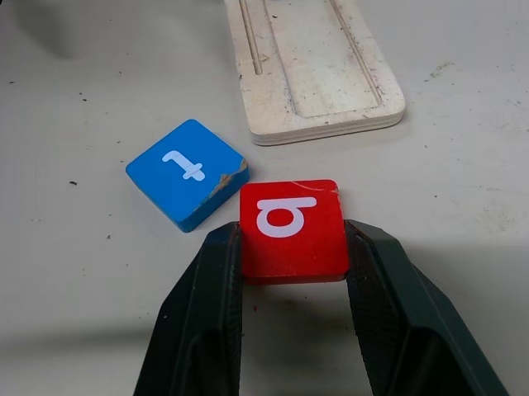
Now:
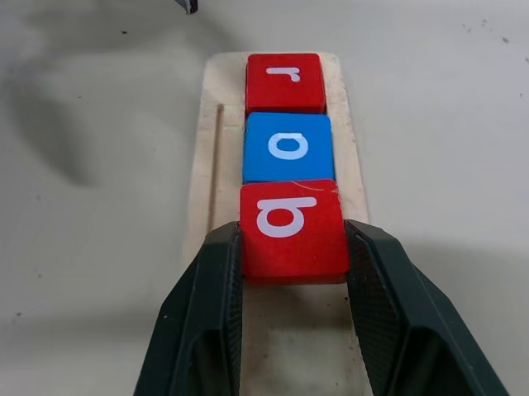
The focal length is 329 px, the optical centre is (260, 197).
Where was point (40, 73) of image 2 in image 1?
out of view
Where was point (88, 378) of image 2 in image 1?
[186, 86]
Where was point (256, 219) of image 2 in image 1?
moved
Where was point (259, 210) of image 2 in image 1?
moved
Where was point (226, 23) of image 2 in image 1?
out of view
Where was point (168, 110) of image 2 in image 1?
out of view
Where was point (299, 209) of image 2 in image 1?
moved
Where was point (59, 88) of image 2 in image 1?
out of view
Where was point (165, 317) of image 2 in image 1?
on the gripper
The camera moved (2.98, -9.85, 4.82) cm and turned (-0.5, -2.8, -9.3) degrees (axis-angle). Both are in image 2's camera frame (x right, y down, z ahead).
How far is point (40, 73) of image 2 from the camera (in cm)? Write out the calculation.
Match in image 1: out of view, so can't triangulate
Depth by eye: about 14.5 cm
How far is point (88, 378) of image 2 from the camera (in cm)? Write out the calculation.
Match in image 1: (186, 86)
Lens distortion: small
Corrected for the turn = (186, 86) rotated by (0.5, 2.8, 9.3) degrees = (221, 75)
Disparity in y = 75 - 378 = -303 px
Pixels from centre = 75 - 197 = -122 px
Depth = (focal length * move down - pixels from centre * move ahead) / disparity = (329 * (-9.85) - (-122) * 4.82) / (-303) = (-3240.65 - (-588.04)) / (-303) = -2652.61 / (-303) = 8.8 cm
